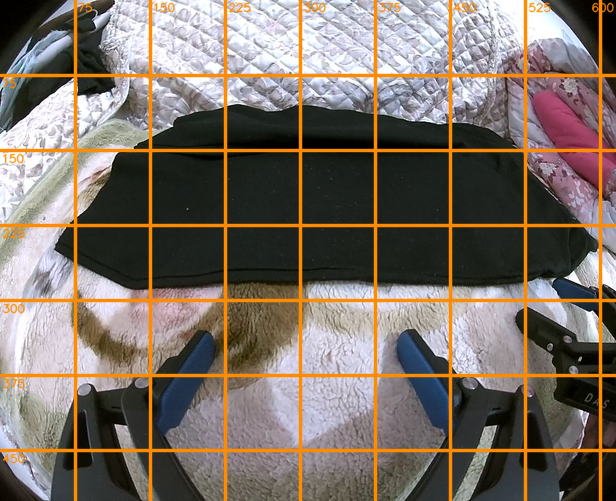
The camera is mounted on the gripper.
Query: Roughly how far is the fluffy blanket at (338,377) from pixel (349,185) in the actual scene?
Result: 14.6cm
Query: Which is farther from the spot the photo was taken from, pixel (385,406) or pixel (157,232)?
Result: Pixel (157,232)
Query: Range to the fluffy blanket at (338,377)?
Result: 9.6cm
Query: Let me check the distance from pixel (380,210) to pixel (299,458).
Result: 15.9cm
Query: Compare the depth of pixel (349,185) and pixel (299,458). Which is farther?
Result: Pixel (349,185)
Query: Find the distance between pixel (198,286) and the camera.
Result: 13.3cm
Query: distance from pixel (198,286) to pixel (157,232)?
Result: 6.2cm
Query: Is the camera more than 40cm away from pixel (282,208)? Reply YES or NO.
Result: NO
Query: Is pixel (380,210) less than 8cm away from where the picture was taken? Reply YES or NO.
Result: NO
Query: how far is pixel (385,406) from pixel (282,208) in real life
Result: 13.8cm
